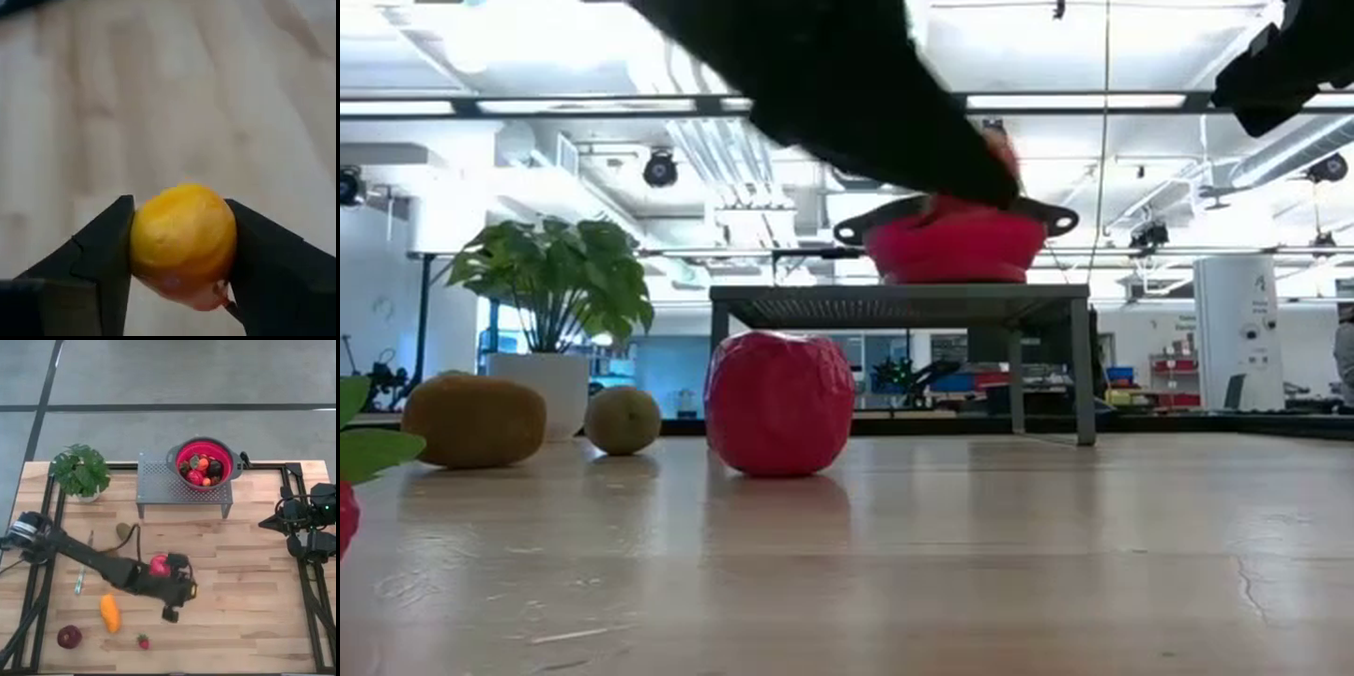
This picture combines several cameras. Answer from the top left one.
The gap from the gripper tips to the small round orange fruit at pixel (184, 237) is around 3 cm.
